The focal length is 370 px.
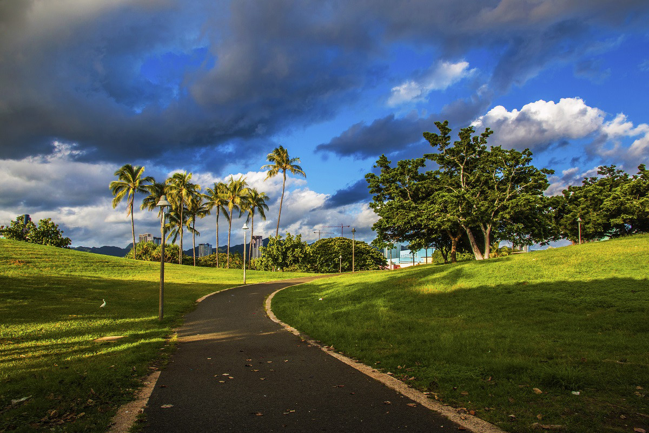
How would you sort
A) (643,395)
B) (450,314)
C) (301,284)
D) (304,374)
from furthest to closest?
(301,284), (450,314), (304,374), (643,395)

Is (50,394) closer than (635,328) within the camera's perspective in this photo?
Yes

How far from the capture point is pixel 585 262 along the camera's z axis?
54.1 feet

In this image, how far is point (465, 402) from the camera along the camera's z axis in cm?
483

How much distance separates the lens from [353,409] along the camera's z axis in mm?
4598

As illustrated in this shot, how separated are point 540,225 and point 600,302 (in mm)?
24518

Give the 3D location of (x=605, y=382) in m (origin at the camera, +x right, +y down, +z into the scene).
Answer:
(4.04, 2.39, 5.29)

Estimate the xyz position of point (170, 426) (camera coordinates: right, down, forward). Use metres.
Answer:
(-1.74, 2.37, 4.15)

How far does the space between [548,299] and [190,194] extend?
49.5m

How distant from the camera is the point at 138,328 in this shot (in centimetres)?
1090

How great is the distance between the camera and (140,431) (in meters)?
3.98

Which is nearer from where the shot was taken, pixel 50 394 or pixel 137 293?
pixel 50 394

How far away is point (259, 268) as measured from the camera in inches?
2211

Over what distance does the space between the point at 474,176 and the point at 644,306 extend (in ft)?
77.8

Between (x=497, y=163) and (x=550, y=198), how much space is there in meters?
5.88

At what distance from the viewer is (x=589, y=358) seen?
254 inches

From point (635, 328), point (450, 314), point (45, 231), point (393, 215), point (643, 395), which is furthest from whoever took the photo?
point (45, 231)

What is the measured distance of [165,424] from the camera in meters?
4.20

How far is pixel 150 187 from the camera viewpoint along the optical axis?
5253cm

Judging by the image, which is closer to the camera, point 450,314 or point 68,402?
point 68,402

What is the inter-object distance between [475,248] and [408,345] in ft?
92.6

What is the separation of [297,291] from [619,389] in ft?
61.1

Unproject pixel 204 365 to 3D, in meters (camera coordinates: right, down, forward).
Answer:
(-2.29, 2.82, 6.98)
